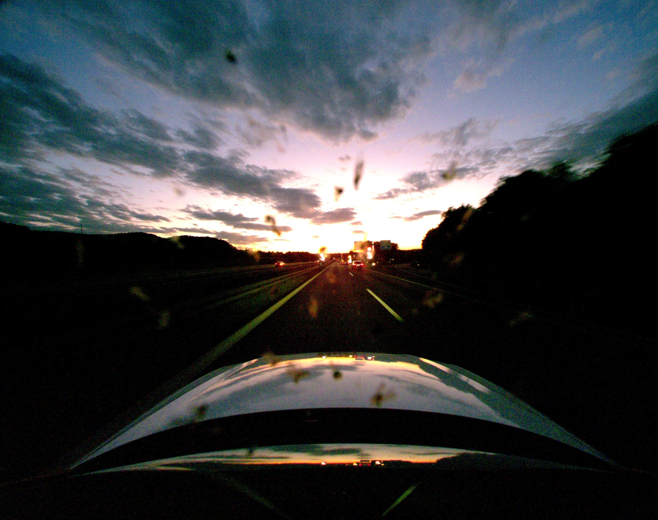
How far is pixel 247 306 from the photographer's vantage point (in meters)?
7.85

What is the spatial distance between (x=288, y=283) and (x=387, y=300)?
24.6ft

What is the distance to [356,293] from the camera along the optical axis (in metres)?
11.1

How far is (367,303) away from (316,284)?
7.53 metres

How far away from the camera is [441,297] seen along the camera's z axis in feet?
31.9

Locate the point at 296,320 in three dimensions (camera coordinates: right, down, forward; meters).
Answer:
(-0.93, 1.55, 6.25)

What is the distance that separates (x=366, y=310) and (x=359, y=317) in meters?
0.99

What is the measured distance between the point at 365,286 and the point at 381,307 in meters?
6.14

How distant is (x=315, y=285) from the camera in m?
15.1

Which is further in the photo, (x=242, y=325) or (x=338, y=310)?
(x=338, y=310)

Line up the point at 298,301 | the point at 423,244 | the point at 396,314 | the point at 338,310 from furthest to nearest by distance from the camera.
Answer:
the point at 423,244
the point at 298,301
the point at 338,310
the point at 396,314

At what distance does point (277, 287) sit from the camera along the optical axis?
42.8ft

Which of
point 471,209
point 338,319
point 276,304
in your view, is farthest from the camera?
point 471,209

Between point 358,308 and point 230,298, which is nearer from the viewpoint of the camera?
point 230,298

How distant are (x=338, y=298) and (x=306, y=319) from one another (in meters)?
3.26

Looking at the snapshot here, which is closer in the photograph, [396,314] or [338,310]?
[396,314]

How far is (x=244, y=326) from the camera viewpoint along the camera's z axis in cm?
579

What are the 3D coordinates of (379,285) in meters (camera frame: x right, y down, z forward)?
(2.68, 1.57, 14.52)

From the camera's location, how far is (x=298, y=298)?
1001 centimetres

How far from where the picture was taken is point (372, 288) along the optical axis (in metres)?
13.0

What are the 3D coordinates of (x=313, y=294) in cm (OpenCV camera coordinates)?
(-90, 160, 1109)

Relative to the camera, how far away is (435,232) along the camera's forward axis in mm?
68153

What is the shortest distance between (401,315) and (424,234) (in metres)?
68.6
